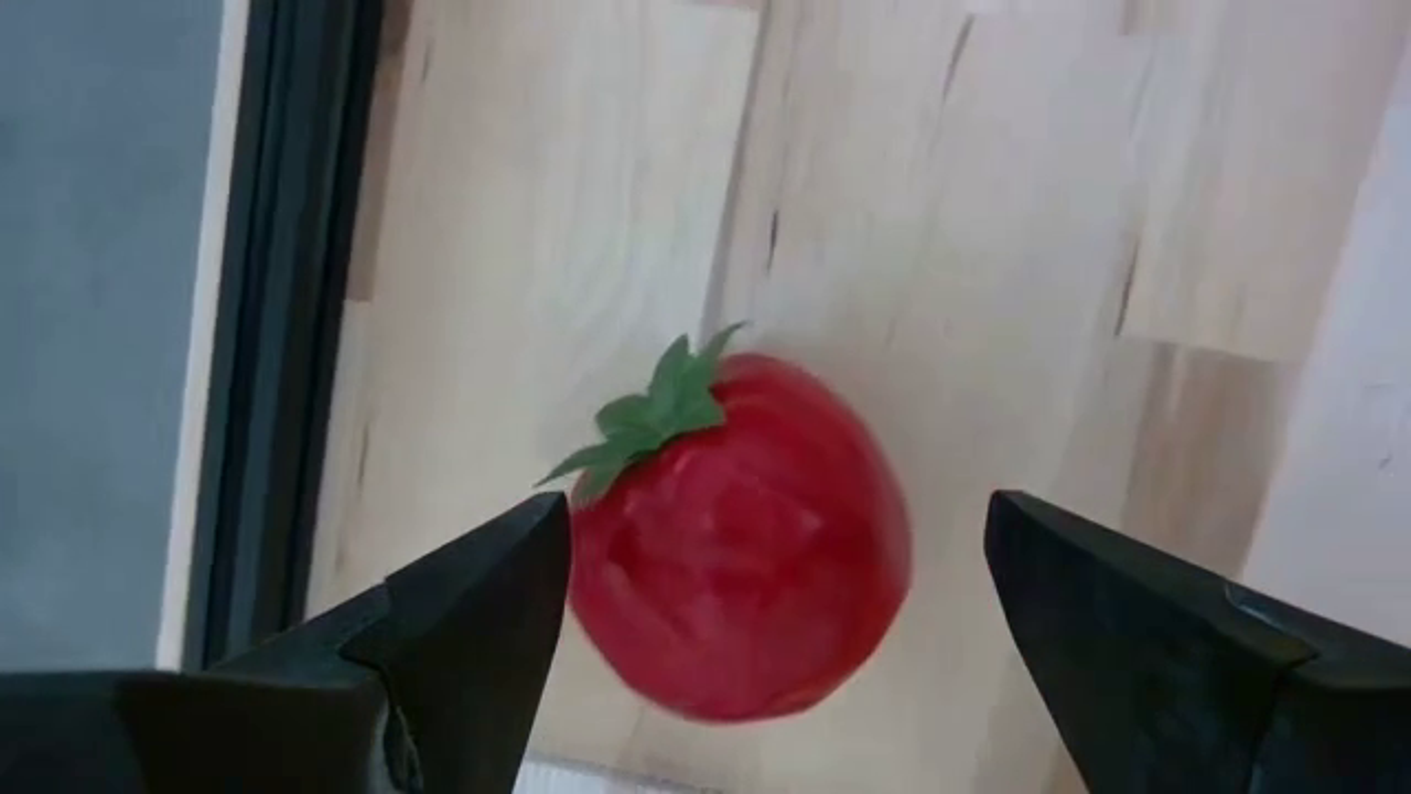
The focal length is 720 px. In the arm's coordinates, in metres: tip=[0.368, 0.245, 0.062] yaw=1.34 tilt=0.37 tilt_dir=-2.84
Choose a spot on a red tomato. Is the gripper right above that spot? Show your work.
Red tomato: at (741, 541)
Going straight down, the gripper lands at: (781, 524)
Offset right in the picture ~ -0.007 m
Offset up in the picture ~ -0.003 m
Picture right, in the arm's axes = (cos(yaw), sin(yaw)) = (cos(1.34), sin(1.34)) = (0.229, 0.973)
Picture up, in the arm's axes = (-sin(yaw), cos(yaw)) = (-0.973, 0.229)
Move = offset right * picture right + offset up * picture up = -0.007 * (0.229, 0.973) + (-0.003) * (-0.973, 0.229) = (0.001, -0.007) m
New position = tip + move = (0.368, 0.245) + (0.001, -0.007) = (0.369, 0.238) m
Length of the move = sqrt(0.001**2 + (-0.007)**2) = 0.007 m
Lined up (within 0.02 m)? 0.007 < 0.02, so yes
